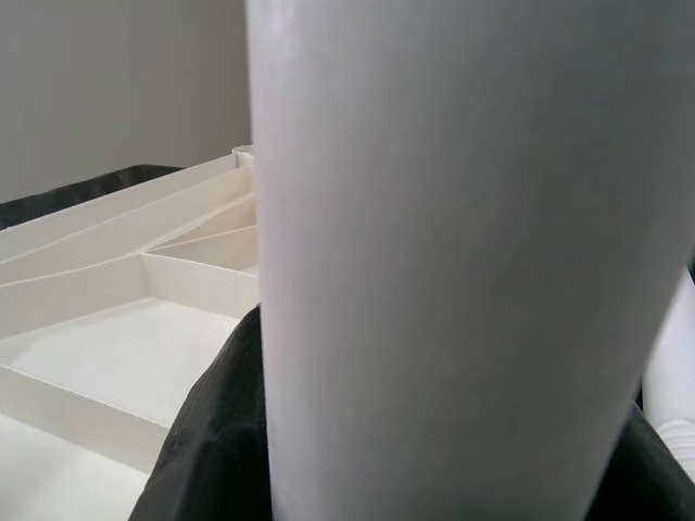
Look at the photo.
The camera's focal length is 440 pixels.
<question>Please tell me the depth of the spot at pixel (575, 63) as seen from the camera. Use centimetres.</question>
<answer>About 4.0cm</answer>
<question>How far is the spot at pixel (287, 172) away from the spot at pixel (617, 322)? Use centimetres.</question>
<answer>About 4.2cm</answer>
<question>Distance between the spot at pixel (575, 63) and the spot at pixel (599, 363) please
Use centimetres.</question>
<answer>About 3.4cm</answer>
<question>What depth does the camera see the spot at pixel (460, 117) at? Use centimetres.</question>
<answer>About 4.1cm</answer>
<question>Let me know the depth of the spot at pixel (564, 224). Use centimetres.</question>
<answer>About 4.4cm</answer>
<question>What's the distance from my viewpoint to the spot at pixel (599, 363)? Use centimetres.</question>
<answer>About 5.2cm</answer>
